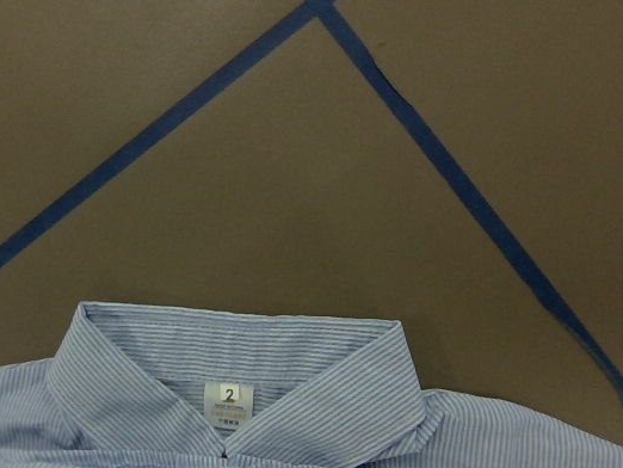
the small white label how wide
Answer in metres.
0.025 metres

